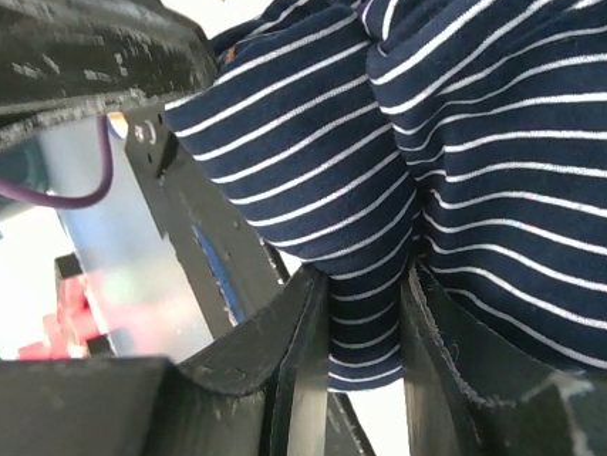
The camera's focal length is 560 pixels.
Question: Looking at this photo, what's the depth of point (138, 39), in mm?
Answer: It's 79 millimetres away.

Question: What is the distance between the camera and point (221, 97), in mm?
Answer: Depth: 112 millimetres.

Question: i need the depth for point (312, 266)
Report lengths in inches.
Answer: Close to 5 inches.

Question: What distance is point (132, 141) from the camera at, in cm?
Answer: 35 centimetres, roughly.

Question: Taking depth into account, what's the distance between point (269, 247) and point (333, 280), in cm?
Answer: About 11 centimetres apart.

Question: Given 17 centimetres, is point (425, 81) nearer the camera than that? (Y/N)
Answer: Y

